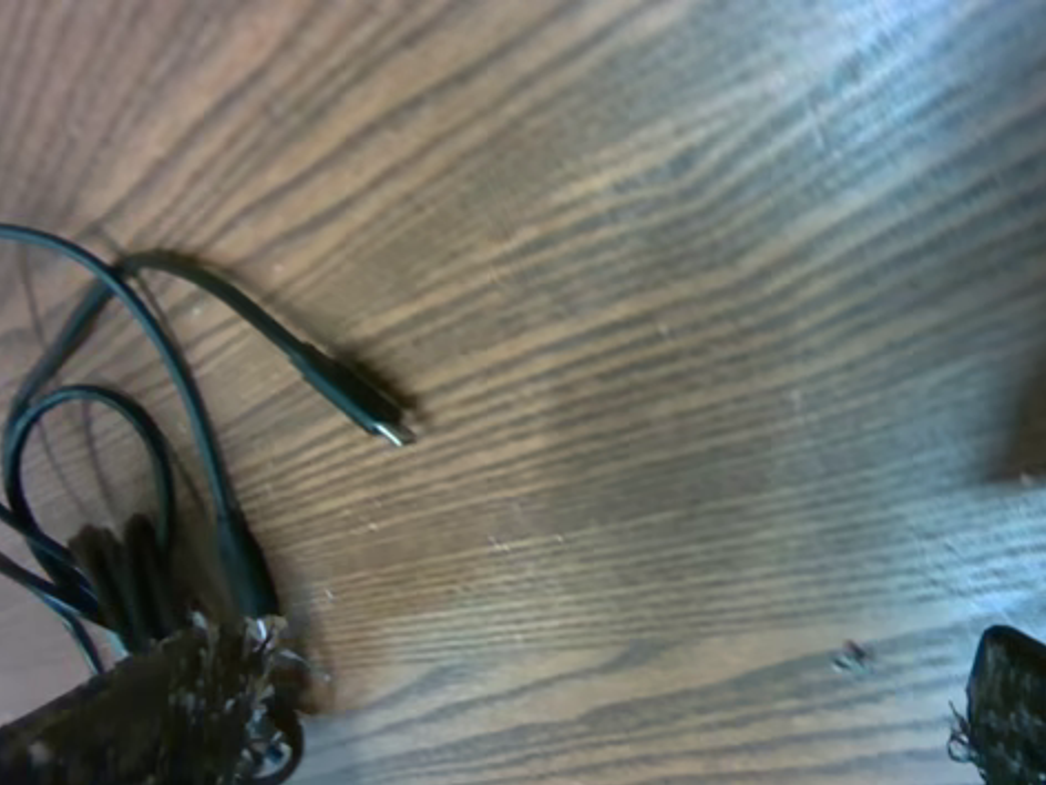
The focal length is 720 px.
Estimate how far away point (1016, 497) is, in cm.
11.3
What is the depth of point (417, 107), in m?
0.137
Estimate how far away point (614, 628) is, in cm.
16.8
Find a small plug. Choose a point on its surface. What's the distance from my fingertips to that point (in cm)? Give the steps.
Where the fingertips would meet: pixel (622, 659), depth ≈ 9.5 cm
Small plug: pixel (371, 409), depth ≈ 17.1 cm
Ahead = object depth - fingertip depth = 17.1 - 9.5 = 7.6 cm
Right of the fingertips ≈ -6.0 cm
Down from the fingertips ≈ -3.2 cm
Distance = √(ahead² + right² + down²) = √(7.6² + (-6.0)² + (-3.2)²) = 10.2 cm
